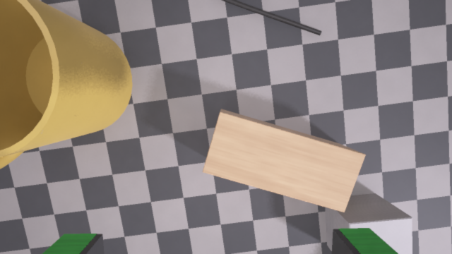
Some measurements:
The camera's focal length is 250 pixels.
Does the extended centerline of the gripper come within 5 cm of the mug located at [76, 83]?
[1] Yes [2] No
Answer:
2
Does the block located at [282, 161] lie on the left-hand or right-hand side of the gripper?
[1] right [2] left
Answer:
1
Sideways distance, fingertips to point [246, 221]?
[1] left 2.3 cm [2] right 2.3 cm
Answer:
2
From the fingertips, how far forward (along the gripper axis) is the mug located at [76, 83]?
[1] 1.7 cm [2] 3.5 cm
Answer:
2
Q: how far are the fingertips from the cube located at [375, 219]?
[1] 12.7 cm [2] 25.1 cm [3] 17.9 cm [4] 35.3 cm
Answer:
1
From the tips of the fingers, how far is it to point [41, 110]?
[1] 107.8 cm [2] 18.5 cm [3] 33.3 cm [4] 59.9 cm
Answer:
2
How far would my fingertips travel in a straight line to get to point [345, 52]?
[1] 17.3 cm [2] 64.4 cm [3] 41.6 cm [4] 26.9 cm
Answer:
1
